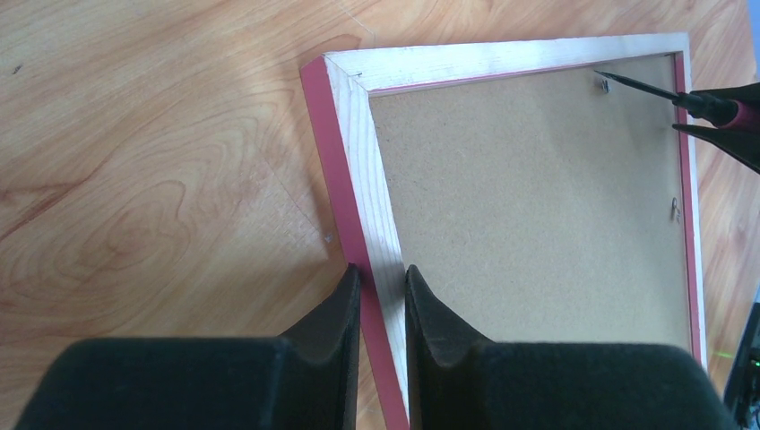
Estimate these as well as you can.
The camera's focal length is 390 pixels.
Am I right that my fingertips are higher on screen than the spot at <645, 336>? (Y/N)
Y

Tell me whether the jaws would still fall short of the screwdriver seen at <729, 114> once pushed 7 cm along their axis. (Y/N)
Y

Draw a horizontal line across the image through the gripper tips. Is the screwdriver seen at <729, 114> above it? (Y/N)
Y

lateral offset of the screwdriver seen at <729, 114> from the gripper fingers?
right by 8.8 in

